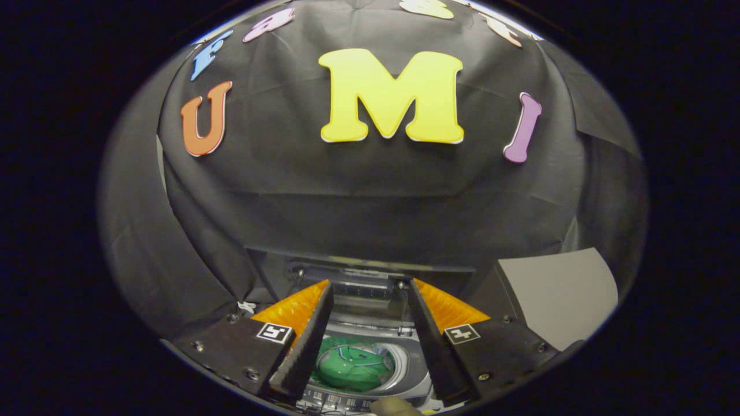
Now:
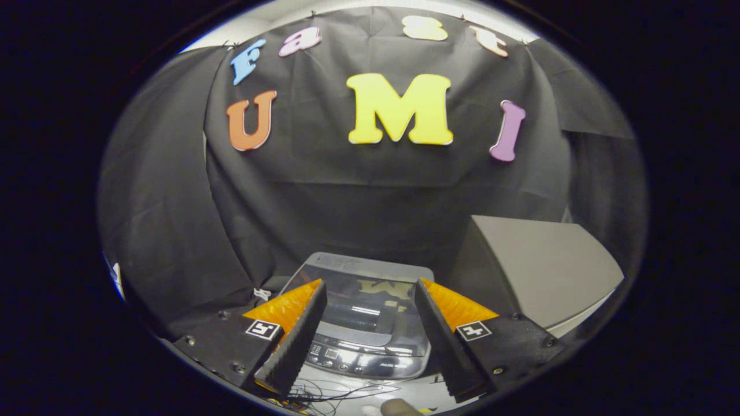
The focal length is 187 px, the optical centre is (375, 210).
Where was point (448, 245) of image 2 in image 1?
[446, 258]
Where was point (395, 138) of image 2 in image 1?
[387, 134]
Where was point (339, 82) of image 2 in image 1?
[309, 62]
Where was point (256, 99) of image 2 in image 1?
[210, 94]
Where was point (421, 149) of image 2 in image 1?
[421, 150]
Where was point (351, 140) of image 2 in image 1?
[325, 137]
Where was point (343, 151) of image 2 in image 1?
[315, 152]
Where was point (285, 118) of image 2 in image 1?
[241, 113]
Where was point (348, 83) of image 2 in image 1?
[321, 61]
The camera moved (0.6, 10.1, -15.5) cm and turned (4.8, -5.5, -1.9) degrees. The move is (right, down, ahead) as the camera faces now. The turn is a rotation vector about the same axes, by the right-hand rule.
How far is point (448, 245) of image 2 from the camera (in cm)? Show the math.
Match in image 1: (446, 258)
Lens distortion: too large to triangulate
Estimated depth ≈ 77.3 cm
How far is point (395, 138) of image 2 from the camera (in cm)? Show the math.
Match in image 1: (387, 134)
Lens distortion: too large to triangulate
Estimated depth ≈ 58.5 cm
